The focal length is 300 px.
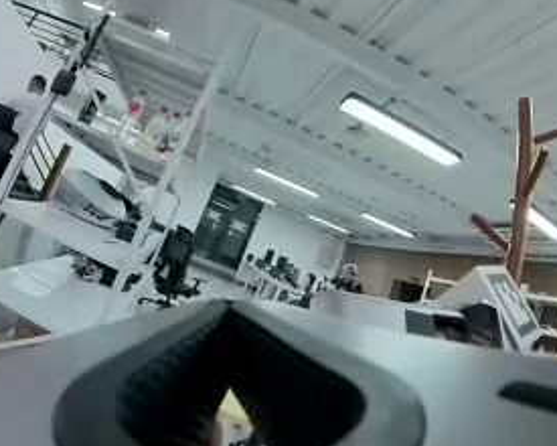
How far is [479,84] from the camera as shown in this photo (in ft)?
6.62

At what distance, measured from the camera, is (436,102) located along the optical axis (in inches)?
85.38

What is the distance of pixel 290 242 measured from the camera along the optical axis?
5862 millimetres

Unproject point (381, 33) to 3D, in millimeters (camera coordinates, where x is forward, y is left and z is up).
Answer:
(1865, -771, 1288)

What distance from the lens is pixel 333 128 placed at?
3.60m

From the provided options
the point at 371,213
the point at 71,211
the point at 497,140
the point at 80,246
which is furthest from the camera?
the point at 371,213

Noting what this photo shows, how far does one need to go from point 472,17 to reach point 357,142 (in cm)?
227.0

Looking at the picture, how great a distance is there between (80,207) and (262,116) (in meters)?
2.79

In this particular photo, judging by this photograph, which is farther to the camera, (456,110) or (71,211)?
(456,110)

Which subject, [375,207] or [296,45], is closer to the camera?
[296,45]

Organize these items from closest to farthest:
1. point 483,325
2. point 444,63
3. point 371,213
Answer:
point 483,325, point 444,63, point 371,213

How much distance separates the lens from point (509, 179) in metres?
3.21

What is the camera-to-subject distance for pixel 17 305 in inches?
38.04

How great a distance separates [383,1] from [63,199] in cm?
224.6

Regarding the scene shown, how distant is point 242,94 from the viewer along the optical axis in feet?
11.37

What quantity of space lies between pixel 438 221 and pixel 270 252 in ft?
9.57

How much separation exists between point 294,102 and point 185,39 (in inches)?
56.59

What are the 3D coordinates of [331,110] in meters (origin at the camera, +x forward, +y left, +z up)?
(3.157, -0.593, 1.193)

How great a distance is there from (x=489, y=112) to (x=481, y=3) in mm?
1183

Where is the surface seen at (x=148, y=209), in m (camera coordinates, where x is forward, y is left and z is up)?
(1.055, 0.470, 0.037)

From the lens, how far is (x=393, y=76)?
2.04 meters

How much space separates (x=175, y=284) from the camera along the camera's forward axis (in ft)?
11.50
